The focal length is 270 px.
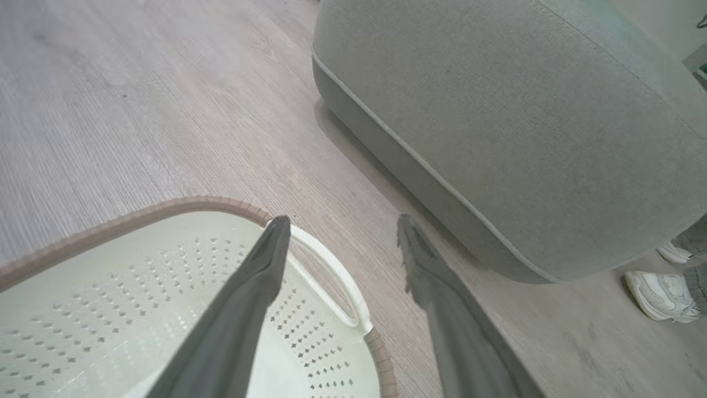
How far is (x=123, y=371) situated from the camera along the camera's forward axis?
23.5 cm

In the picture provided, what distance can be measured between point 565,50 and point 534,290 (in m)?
0.444

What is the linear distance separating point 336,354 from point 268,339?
9.9 centimetres

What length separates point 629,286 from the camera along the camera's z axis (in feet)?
2.067

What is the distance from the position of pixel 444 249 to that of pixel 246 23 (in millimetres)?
725

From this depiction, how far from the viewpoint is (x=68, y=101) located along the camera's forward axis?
381 mm

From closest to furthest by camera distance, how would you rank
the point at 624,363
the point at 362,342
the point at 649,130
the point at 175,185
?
1. the point at 362,342
2. the point at 649,130
3. the point at 175,185
4. the point at 624,363

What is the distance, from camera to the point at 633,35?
254 millimetres

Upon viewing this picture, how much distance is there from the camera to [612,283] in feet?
2.067

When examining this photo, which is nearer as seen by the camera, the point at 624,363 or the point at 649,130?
the point at 649,130

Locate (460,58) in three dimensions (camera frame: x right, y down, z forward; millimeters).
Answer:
(134, -159, 323)

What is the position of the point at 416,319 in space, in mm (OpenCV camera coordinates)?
(97, 190, 392)

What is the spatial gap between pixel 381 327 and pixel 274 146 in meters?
0.339

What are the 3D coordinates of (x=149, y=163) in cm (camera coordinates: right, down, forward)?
(-28.5, -3.7, 37.6)

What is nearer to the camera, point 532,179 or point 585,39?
point 585,39

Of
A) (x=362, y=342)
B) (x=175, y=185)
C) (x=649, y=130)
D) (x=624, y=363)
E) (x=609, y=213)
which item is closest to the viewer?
(x=362, y=342)

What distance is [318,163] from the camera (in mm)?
496

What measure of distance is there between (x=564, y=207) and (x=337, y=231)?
301 mm

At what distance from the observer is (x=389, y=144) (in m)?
0.450

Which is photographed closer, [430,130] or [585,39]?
[585,39]

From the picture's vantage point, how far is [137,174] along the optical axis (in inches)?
14.17

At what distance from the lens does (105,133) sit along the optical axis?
0.375 meters

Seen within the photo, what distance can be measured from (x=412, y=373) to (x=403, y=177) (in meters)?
0.294
